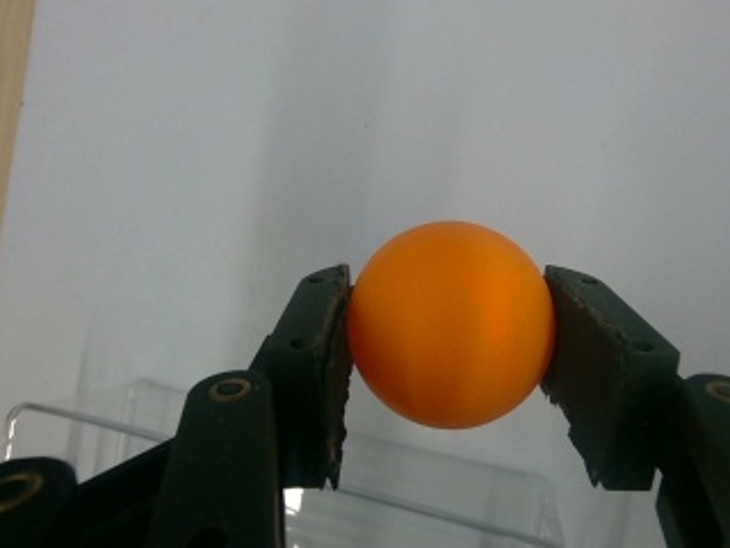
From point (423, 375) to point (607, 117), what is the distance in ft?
0.746

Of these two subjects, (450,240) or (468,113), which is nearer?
(450,240)

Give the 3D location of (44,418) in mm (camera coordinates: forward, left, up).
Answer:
(351, 216, -98)

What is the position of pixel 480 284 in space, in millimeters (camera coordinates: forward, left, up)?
(77, -18, -2)

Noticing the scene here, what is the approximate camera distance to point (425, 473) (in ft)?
0.877

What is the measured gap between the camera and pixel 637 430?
0.216 ft

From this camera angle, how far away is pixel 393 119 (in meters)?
0.280

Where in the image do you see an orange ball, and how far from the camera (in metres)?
(450, 327), 0.075 metres

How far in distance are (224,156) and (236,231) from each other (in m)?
0.047

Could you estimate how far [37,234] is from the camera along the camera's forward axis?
355mm

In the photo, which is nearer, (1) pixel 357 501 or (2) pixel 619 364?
(2) pixel 619 364

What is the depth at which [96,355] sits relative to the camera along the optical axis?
0.338m

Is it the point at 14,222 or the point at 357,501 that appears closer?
the point at 357,501

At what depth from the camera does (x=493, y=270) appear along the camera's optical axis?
79 mm

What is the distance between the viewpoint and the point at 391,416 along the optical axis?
0.275m

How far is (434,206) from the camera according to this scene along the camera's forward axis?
27.2 centimetres

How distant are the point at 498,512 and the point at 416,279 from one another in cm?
22.6

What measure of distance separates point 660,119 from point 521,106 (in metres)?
0.070
